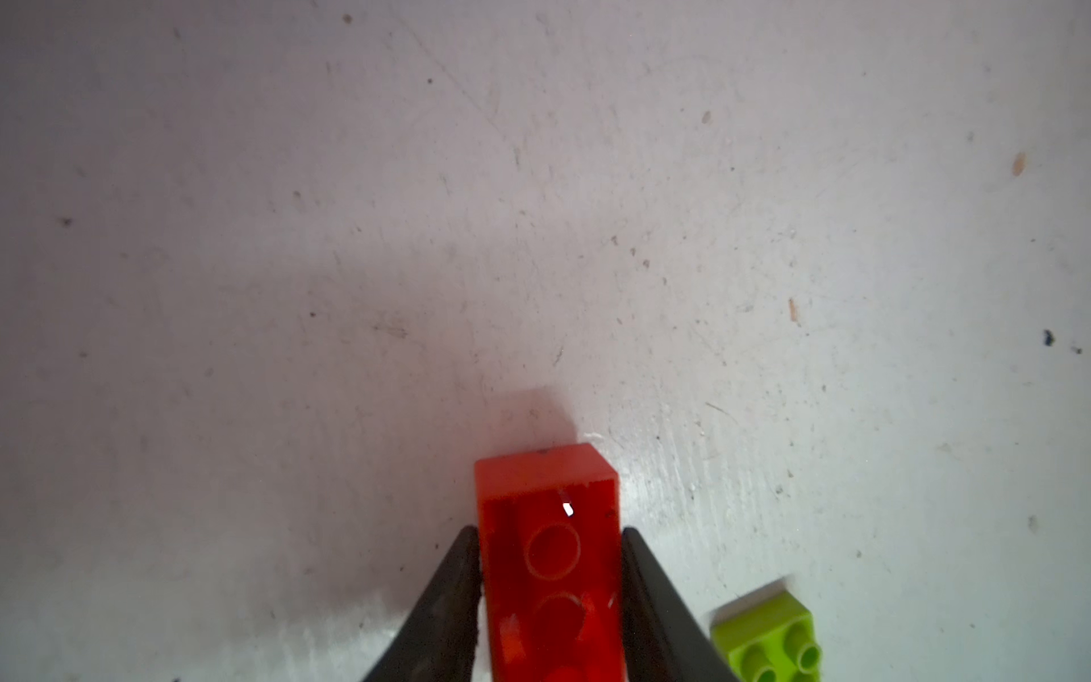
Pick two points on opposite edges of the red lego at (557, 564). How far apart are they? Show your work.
Actual span ≈ 3.0 cm
Edges: (482, 568), (620, 562)
Span in pixels = sqrt((620 - 482)^2 + (568 - 562)^2) = 138 px
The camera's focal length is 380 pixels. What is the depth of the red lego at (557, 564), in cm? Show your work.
Depth = focal length * actual span / span in pixels = 380 * 3.0 / 138 = 8.3 cm
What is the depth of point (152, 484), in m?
0.086
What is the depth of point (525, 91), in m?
0.097
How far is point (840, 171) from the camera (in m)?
0.120
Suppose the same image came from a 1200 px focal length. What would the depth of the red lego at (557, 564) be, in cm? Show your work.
Depth = focal length * actual span / span in pixels = 1200 * 3.0 / 138 = 26.1 cm
